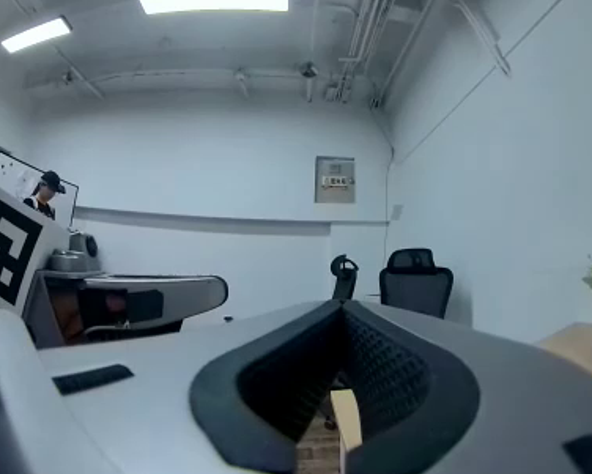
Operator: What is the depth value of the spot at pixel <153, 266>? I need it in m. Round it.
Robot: 2.6
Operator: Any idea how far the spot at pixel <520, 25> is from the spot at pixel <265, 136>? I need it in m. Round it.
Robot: 2.6
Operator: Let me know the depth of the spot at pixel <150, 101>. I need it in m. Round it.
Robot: 2.7
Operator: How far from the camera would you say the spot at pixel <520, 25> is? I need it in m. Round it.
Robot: 0.6
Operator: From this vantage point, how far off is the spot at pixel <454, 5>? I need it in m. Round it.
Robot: 0.9
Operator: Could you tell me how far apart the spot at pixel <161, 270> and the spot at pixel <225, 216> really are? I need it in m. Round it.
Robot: 1.0
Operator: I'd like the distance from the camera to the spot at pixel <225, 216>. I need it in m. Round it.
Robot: 2.6
